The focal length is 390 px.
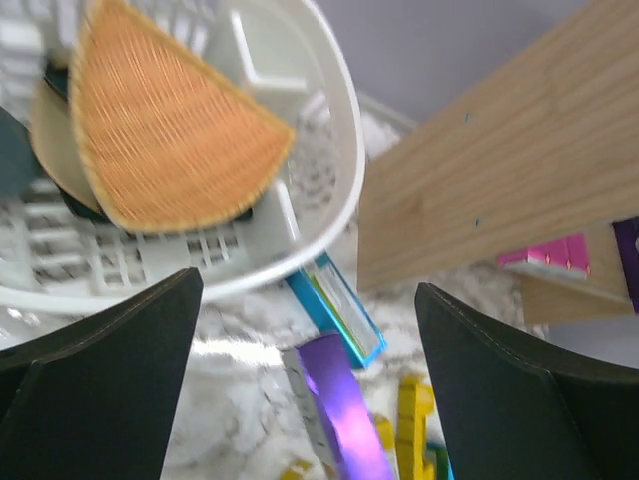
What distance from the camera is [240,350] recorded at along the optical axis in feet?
1.46

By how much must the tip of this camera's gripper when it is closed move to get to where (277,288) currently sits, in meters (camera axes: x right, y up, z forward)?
(-0.050, -0.036, 0.341)

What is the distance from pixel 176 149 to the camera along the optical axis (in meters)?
0.40

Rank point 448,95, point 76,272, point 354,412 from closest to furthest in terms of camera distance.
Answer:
1. point 354,412
2. point 76,272
3. point 448,95

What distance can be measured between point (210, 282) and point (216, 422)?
0.15m

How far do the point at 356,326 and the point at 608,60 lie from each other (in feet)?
1.17

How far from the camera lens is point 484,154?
0.41 metres

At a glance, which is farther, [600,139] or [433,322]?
[600,139]

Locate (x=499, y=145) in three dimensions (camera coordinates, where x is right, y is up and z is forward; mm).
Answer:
(179, 100, 392)

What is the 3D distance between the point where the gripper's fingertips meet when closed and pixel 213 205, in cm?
26.0

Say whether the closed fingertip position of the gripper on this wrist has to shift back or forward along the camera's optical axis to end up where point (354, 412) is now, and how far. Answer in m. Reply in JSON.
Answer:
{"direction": "forward", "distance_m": 0.145}

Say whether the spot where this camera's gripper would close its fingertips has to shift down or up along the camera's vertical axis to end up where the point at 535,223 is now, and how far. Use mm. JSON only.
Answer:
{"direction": "up", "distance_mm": 37}

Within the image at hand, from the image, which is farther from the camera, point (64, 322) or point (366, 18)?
point (366, 18)

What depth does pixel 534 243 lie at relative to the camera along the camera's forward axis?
344 millimetres

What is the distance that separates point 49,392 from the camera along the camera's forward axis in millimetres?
69

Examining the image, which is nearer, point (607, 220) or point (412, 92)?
point (607, 220)

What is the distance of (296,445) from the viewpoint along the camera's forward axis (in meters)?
0.45

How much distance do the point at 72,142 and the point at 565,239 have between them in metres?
0.49

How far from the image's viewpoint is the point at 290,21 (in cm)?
44.1

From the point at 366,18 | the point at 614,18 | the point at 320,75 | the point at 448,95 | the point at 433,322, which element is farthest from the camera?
the point at 448,95

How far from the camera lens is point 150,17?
40.6 cm

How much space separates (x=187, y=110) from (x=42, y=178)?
0.496 ft

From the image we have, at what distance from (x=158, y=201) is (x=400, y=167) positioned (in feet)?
1.04

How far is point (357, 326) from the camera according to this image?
486 millimetres

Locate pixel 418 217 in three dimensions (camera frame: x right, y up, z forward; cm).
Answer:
(11.7, 3.3, 47.3)

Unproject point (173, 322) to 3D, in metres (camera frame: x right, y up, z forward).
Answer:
(-0.048, -0.025, 0.126)

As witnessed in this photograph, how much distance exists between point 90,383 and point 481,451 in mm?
90
